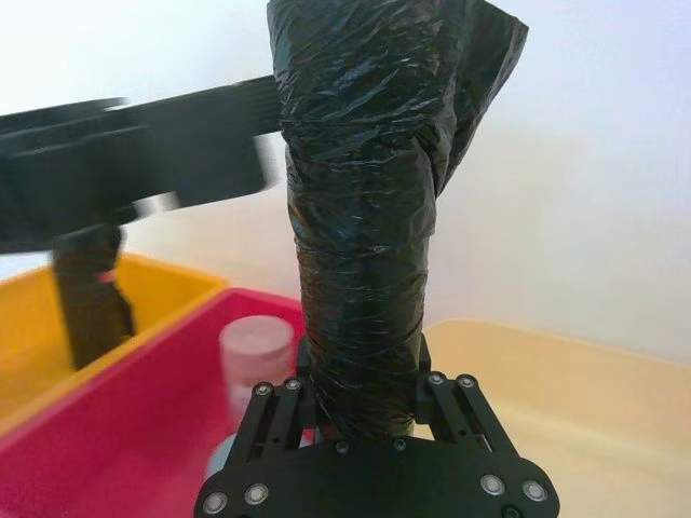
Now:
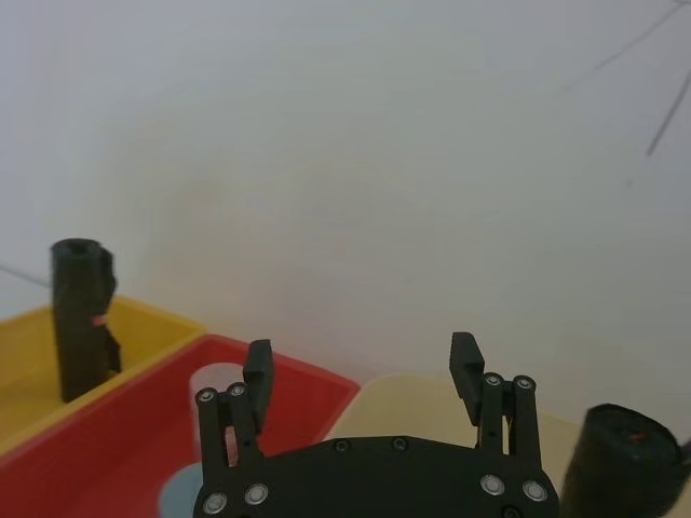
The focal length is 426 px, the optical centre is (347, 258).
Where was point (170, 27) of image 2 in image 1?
out of view
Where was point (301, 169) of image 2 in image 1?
hidden
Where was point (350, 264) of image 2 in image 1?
hidden
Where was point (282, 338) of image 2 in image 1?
hidden
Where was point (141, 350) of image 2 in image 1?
[157, 310]
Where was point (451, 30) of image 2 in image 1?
out of view
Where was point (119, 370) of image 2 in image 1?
[133, 333]
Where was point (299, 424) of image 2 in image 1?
hidden
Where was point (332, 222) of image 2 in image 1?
hidden
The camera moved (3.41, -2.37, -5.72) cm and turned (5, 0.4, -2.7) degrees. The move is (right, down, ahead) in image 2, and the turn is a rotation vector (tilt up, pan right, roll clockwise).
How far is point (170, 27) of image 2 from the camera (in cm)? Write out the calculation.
In image 1: out of view, so can't triangulate
Estimated depth ~ 45.0 cm
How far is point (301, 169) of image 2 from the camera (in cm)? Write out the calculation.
In image 1: hidden, so can't triangulate
Estimated depth ~ 44.4 cm
